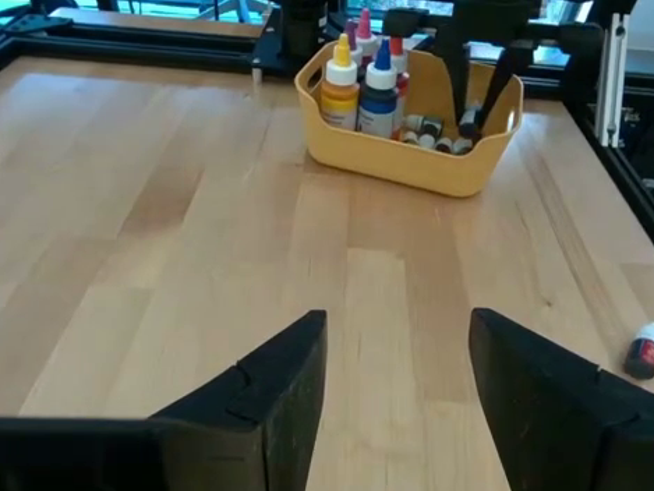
Query: If something were placed exactly halfway between the white cap at 651,331 and the blue bottle at 378,98, would it appear to the right of the white cap at 651,331?
Result: no
Query: If the arm must stay on the far side of the blue bottle at 378,98 from the white cap at 651,331, which side of the blue bottle at 378,98 should it be on, right or left?
Result: left
